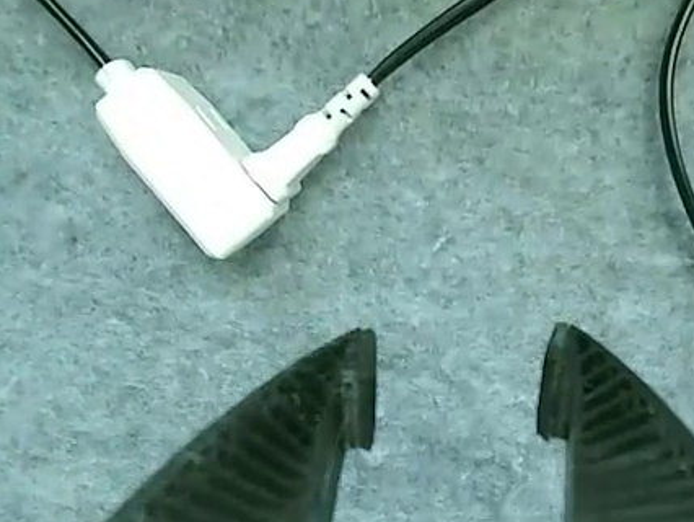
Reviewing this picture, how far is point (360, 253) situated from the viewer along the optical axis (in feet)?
0.688

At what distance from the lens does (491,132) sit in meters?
0.198

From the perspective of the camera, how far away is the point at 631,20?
18.6 cm

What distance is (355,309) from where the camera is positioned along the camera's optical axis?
213mm

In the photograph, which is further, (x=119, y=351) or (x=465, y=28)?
(x=119, y=351)

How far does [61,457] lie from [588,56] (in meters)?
0.193

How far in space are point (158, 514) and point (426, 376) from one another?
13.1cm

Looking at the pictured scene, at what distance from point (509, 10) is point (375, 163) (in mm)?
55

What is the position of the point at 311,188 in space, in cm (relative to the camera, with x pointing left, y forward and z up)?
(1.0, 20.8, 2.0)

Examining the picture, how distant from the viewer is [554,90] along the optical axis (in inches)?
7.59

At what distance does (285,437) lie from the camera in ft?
0.342

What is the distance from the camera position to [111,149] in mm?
215

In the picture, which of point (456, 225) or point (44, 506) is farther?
point (44, 506)

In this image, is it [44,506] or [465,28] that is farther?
[44,506]

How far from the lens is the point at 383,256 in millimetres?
209

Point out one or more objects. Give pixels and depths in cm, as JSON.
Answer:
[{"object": "white oblong outlet block", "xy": [173, 157], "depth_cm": 18.4}, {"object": "angled white connector", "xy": [308, 137], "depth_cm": 18.6}]

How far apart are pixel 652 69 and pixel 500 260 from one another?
6.6cm

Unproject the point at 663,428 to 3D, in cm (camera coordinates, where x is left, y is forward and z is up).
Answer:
(-4.4, 10.1, -2.4)
